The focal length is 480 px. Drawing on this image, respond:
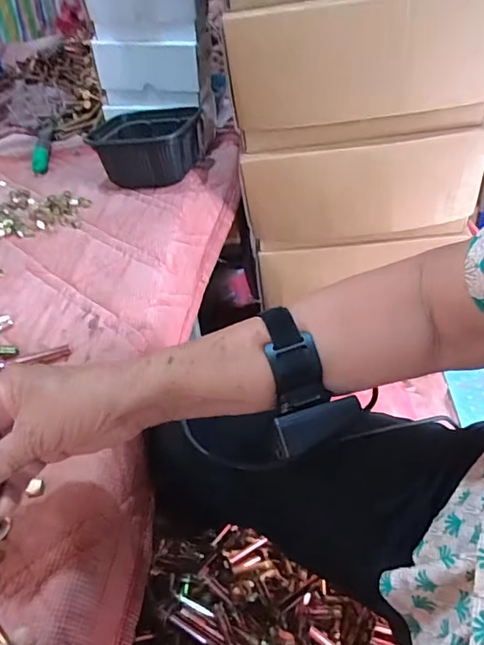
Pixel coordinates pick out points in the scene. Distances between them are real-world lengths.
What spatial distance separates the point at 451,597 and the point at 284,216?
62.9 centimetres

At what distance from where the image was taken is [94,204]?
30.92 inches

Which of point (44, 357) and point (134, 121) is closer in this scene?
point (44, 357)

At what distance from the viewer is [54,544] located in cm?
35.9

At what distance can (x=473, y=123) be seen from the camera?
0.728m

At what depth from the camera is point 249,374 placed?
0.336 meters

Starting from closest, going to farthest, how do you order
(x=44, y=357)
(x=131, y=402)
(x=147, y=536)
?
(x=131, y=402) → (x=147, y=536) → (x=44, y=357)

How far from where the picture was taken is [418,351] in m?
0.353

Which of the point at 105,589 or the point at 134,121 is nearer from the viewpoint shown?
the point at 105,589

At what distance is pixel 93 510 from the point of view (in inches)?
15.24

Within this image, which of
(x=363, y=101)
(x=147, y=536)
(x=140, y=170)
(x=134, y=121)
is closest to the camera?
(x=147, y=536)

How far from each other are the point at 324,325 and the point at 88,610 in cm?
27.9

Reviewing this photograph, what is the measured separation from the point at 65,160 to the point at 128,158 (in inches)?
10.40

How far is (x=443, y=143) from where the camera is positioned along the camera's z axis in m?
0.737

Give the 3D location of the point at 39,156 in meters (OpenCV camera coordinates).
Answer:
(-0.373, -0.303, 0.933)

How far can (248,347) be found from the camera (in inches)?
13.39

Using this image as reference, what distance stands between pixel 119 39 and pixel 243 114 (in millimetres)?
253

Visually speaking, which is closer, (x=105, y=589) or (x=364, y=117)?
(x=105, y=589)

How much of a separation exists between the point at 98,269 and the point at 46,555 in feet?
1.244

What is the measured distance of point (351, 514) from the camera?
0.420 metres

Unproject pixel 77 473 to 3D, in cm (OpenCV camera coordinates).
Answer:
(-13.9, 13.0, 40.5)

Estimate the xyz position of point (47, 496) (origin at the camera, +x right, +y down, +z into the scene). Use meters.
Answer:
(-0.160, 0.145, 0.392)

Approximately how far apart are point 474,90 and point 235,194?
381mm
